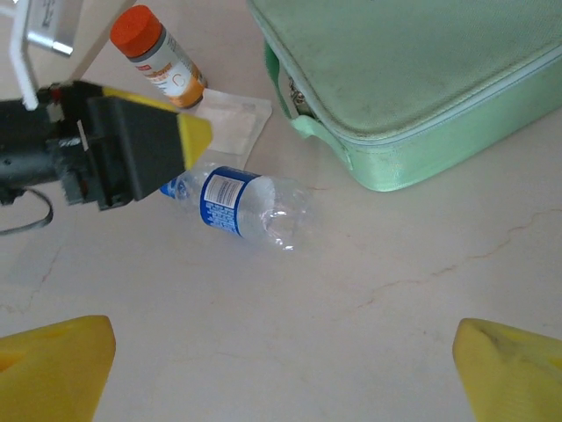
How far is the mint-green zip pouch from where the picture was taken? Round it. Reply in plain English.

The mint-green zip pouch is at a depth of 9 in.

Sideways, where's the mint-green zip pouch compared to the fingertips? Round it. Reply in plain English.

The lateral shift required before the jaws line up with the mint-green zip pouch is 3 in right.

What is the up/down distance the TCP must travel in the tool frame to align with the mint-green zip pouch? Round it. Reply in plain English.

The up/down offset of the mint-green zip pouch from the tool axis, in the gripper frame, is 2 in up.

